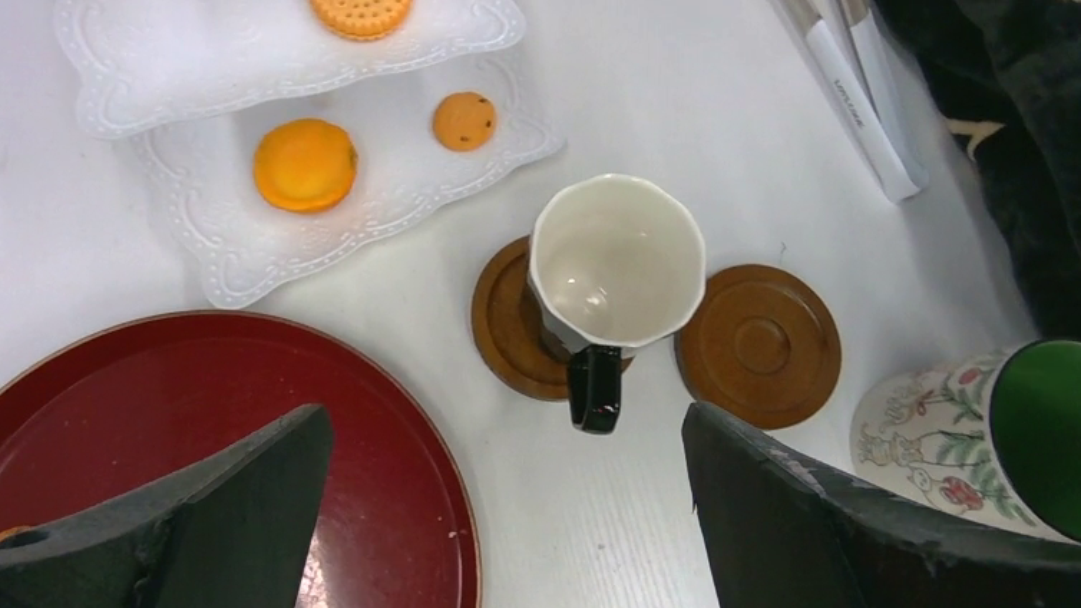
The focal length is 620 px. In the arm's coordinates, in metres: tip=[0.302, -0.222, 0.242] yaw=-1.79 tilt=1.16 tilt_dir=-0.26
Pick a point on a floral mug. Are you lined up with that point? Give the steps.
Floral mug: at (984, 430)
Spot straight below the gripper: (471, 477)
Offset right in the picture ≈ 0.243 m
Offset up in the picture ≈ 0.015 m
Picture right, in the arm's axes = (cos(yaw), sin(yaw)) = (cos(-1.79), sin(-1.79)) = (-0.217, -0.976)
Picture up, in the arm's axes = (-sin(yaw), cos(yaw)) = (0.976, -0.217)
Move = offset right · picture right + offset up · picture up = 0.243 · (-0.217, -0.976) + 0.015 · (0.976, -0.217) = (-0.038, -0.240) m
Goal = tip + move = (0.302, -0.222) + (-0.038, -0.240) = (0.264, -0.462) m
Length of the move = √((-0.038)² + (-0.240)²) = 0.243 m
Lined up (within 0.02 m)? 0.243 ≥ 0.02, so no
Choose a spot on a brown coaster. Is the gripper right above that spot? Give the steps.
Brown coaster: at (506, 316)
Spot straight below the gripper: (471, 477)
Offset right in the picture ≈ 0.020 m
Offset up in the picture ≈ 0.098 m
Picture right, in the arm's axes = (cos(yaw), sin(yaw)) = (cos(-1.79), sin(-1.79)) = (-0.217, -0.976)
Picture up, in the arm's axes = (-sin(yaw), cos(yaw)) = (0.976, -0.217)
Move = offset right · picture right + offset up · picture up = 0.020 · (-0.217, -0.976) + 0.098 · (0.976, -0.217) = (0.091, -0.041) m
Goal = tip + move = (0.302, -0.222) + (0.091, -0.041) = (0.393, -0.263) m
Length of the move = √(0.091² + (-0.041)²) = 0.100 m
Lined up (within 0.02 m)? 0.100 ≥ 0.02, so no
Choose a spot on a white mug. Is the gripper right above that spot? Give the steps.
White mug: at (617, 238)
Spot straight below the gripper: (471, 477)
Offset right in the picture ≈ 0.070 m
Offset up in the picture ≈ 0.114 m
Picture right, in the arm's axes = (cos(yaw), sin(yaw)) = (cos(-1.79), sin(-1.79)) = (-0.217, -0.976)
Picture up, in the arm's axes = (-sin(yaw), cos(yaw)) = (0.976, -0.217)
Move = offset right · picture right + offset up · picture up = 0.070 · (-0.217, -0.976) + 0.114 · (0.976, -0.217) = (0.096, -0.093) m
Goal = tip + move = (0.302, -0.222) + (0.096, -0.093) = (0.398, -0.315) m
Length of the move = √(0.096² + (-0.093)²) = 0.134 m
Lined up (within 0.02 m)? 0.134 ≥ 0.02, so no
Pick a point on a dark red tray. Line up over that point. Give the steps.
Dark red tray: at (152, 395)
Spot straight below the gripper: (471, 477)
Offset right in the picture ≈ -0.186 m
Offset up in the picture ≈ 0.046 m
Picture right, in the arm's axes = (cos(yaw), sin(yaw)) = (cos(-1.79), sin(-1.79)) = (-0.217, -0.976)
Picture up, in the arm's axes = (-sin(yaw), cos(yaw)) = (0.976, -0.217)
Move = offset right · picture right + offset up · picture up = -0.186 · (-0.217, -0.976) + 0.046 · (0.976, -0.217) = (0.085, 0.172) m
Goal = tip + move = (0.302, -0.222) + (0.085, 0.172) = (0.387, -0.050) m
Length of the move = √(0.085² + 0.172²) = 0.192 m
Already lined up (within 0.02 m)? 0.192 ≥ 0.02, so no
